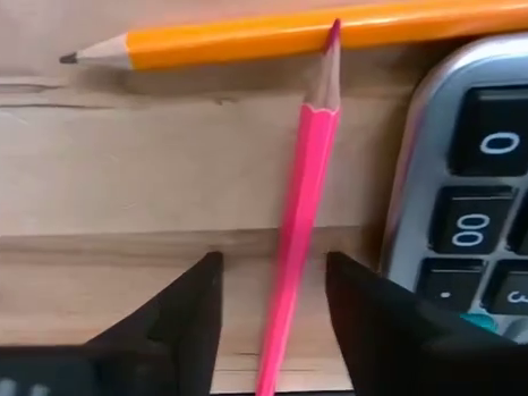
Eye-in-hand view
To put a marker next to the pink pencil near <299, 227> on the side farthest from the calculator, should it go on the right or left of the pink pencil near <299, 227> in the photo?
Left

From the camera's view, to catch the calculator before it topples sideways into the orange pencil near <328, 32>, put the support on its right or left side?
Left

